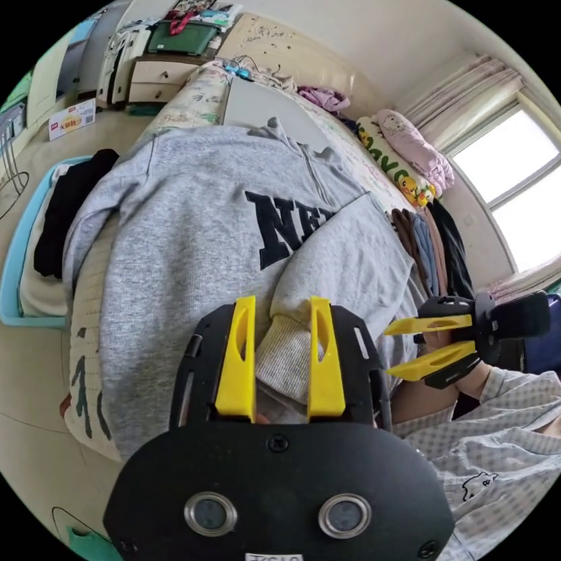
What's the camera depth reading for the spot at (333, 191) (cm)? -> 40.1 centimetres
Let me know the depth of the spot at (372, 312). (Unit: cm) -> 25.2 centimetres
distance from camera to the spot at (133, 209) (cm)? -> 16.1 centimetres
how far away is the spot at (333, 191) from the spot at (148, 399)
(Unit: cm) -> 47.1 centimetres
Determine whether the spot at (148, 399) or the spot at (358, 179) is closer to the camera. -> The spot at (148, 399)
What's the depth of the spot at (135, 246) in this frame (cm)? -> 14.1 centimetres
